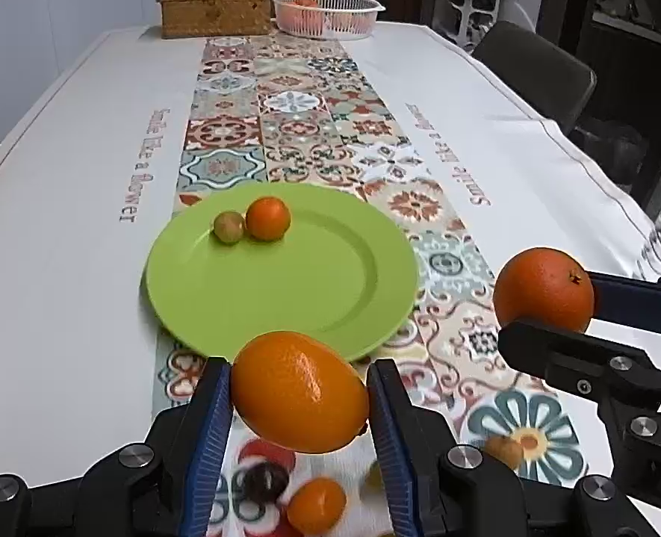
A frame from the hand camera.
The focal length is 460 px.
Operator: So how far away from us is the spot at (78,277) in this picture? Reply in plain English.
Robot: The distance from the camera to the spot at (78,277) comes out to 360 mm.
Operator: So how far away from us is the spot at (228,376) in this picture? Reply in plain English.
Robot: The distance from the camera to the spot at (228,376) comes out to 112 mm.
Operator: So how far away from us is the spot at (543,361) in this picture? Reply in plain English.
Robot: The distance from the camera to the spot at (543,361) comes out to 135 mm.
